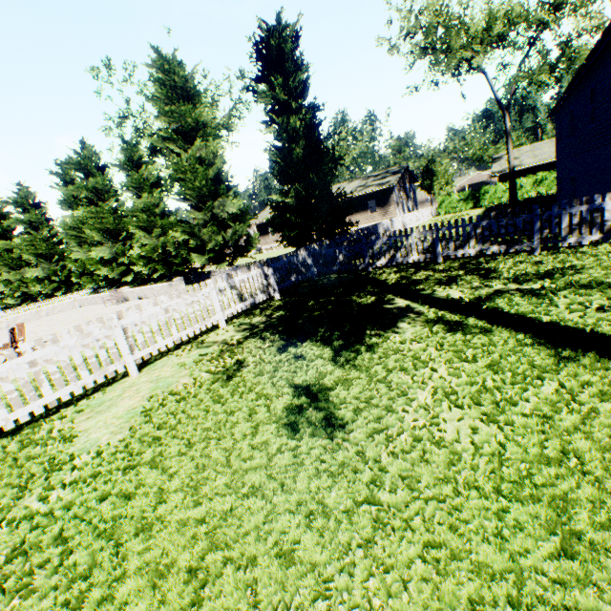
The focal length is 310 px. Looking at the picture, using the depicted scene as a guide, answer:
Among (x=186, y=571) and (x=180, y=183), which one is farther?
(x=180, y=183)

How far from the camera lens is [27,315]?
2397 centimetres

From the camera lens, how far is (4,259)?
3438 centimetres

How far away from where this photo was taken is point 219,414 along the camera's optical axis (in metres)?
4.25

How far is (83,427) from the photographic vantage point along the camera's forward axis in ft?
16.1

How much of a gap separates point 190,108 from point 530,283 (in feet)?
62.7

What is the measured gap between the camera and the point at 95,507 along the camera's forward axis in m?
3.00

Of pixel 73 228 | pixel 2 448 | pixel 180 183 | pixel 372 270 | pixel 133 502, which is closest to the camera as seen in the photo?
pixel 133 502

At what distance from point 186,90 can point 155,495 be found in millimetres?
21381

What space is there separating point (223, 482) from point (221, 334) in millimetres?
5441

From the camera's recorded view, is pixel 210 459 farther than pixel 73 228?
No

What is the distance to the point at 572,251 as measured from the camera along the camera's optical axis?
7.97m

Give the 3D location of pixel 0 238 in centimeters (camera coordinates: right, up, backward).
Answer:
(-3457, 763, -3462)

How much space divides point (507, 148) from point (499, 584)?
3290 centimetres

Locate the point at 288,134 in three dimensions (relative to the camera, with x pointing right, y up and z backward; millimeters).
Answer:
(-818, 8388, -14953)

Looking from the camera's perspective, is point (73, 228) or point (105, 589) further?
point (73, 228)

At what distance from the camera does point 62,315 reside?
2325 centimetres

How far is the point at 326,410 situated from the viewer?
12.2 ft

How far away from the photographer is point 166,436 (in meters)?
4.01

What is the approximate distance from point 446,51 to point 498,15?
5522mm

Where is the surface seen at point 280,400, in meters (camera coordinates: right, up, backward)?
(-0.35, -1.30, -4.18)

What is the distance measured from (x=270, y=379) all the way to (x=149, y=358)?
4.32m

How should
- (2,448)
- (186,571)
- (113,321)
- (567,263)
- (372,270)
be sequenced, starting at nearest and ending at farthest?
(186,571), (2,448), (113,321), (567,263), (372,270)
